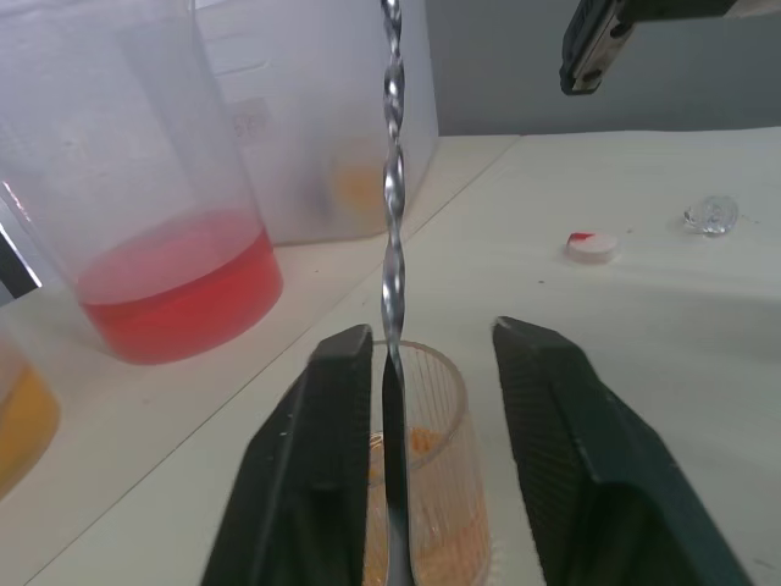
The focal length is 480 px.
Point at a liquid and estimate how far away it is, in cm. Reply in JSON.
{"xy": [183, 287], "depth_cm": 36.0}
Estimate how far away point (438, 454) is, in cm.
14.5
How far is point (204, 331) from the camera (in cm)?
37.8
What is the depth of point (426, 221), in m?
0.505
